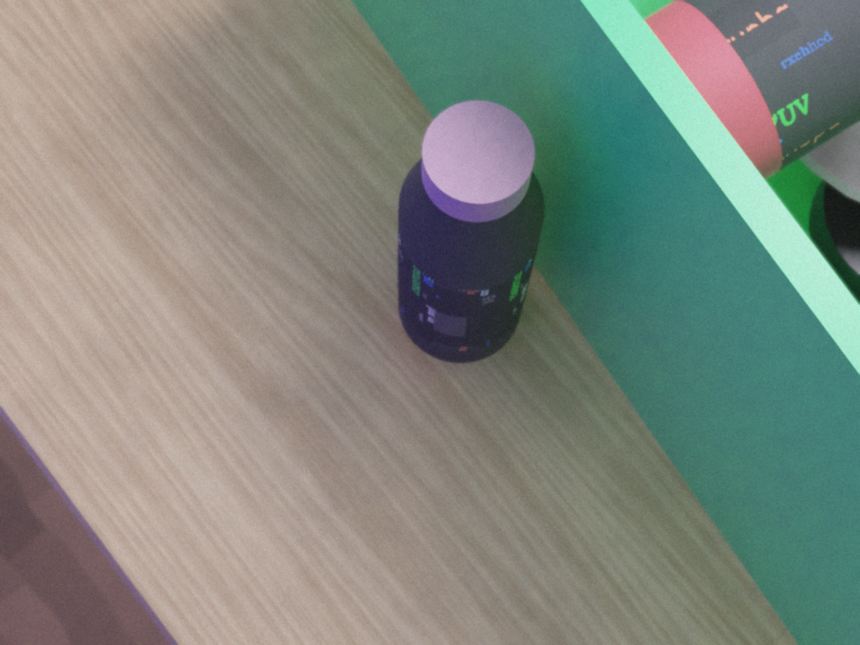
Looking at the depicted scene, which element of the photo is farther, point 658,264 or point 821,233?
point 821,233

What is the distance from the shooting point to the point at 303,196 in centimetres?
53.1

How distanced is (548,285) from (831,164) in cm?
10.3

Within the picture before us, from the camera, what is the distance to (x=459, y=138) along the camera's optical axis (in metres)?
0.40

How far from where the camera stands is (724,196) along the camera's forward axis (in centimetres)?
35.1

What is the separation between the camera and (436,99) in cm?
52.4

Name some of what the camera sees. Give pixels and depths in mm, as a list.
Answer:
- bottle (469, 233): 415 mm

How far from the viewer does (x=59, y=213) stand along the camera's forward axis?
1.729 ft

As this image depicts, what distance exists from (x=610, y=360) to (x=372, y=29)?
0.499ft

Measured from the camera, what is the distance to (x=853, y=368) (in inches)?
13.30

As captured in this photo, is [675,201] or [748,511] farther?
[748,511]

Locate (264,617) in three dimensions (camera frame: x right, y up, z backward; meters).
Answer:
(-0.053, -0.095, -0.485)

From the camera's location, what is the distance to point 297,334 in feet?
1.69

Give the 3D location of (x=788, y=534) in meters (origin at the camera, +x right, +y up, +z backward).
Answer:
(0.104, -0.062, -0.437)

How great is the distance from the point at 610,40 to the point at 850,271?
0.596ft

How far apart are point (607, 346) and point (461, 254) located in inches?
3.72

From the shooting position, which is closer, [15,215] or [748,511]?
[748,511]

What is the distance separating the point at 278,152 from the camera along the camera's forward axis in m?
0.54
